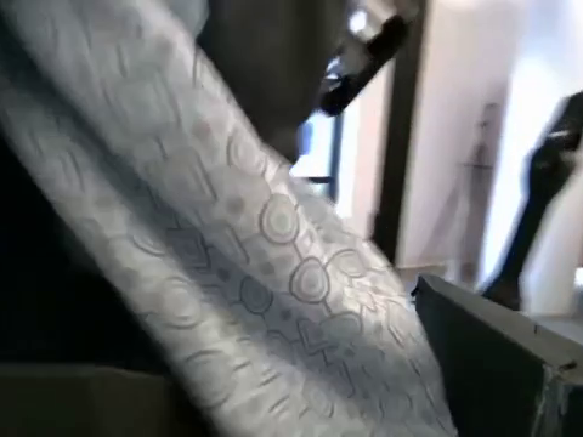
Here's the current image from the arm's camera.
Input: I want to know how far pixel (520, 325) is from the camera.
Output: Maybe 7.0 cm.
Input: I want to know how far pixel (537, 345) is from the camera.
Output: Maybe 6.2 cm.
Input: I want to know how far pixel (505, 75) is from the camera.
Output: Maybe 310.0 cm.
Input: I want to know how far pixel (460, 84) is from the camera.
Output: Maybe 302.3 cm.
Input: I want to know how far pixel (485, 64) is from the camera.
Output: Maybe 303.1 cm.
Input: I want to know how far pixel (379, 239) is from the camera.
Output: Maybe 58.9 cm.
